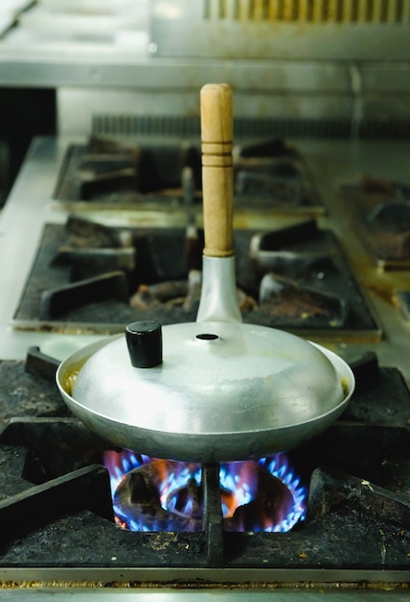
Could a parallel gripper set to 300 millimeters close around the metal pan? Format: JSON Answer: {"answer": true}
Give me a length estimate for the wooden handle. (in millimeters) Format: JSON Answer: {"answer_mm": 106}
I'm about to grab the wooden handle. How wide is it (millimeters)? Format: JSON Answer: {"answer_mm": 18}
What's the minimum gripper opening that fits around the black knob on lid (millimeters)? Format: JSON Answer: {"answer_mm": 19}
